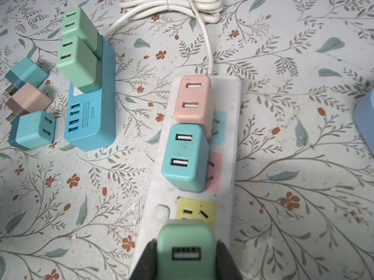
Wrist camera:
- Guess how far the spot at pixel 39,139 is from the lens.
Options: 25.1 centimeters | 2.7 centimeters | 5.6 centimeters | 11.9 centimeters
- 25.1 centimeters
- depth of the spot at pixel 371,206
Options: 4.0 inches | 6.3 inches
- 6.3 inches
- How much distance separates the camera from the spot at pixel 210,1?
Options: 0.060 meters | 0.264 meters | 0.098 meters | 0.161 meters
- 0.264 meters
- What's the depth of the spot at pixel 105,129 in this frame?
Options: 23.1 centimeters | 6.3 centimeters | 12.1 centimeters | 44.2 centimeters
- 23.1 centimeters
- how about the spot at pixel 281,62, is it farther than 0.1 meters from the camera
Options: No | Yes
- Yes
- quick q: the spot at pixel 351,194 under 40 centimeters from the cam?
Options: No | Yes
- Yes
